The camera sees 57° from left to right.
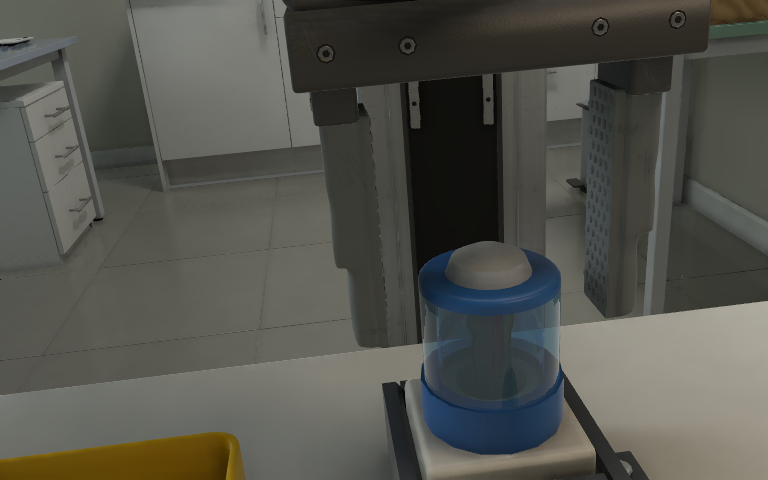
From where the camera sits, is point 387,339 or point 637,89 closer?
point 637,89

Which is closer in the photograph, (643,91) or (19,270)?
(643,91)

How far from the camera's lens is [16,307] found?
7.405 ft

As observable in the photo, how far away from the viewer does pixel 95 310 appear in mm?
2193

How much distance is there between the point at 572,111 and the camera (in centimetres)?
338.1

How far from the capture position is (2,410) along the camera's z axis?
345 mm

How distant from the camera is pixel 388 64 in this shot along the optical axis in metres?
0.18

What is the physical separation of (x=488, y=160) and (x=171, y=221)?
234.2cm

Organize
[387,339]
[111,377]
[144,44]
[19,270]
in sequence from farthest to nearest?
[144,44] > [19,270] > [111,377] > [387,339]

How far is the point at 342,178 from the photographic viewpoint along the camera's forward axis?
0.20 metres

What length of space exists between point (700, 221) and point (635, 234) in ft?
8.15

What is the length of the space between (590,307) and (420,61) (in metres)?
1.89

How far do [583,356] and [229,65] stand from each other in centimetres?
301.4

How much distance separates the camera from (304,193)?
10.280ft

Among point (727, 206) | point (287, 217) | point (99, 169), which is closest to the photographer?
point (727, 206)

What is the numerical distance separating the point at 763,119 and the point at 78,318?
7.138 ft

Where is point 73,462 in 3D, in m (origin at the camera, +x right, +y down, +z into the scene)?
(-0.111, 0.080, 0.253)

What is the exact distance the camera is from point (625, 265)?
0.732 ft

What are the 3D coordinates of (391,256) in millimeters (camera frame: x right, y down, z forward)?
(9, 20, 862)

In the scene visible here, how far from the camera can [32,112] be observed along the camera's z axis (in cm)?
240.2

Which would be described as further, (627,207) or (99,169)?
(99,169)

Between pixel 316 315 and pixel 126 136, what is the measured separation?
223.5 centimetres

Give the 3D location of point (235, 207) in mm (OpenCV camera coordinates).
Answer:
(-638, -140, 3025)
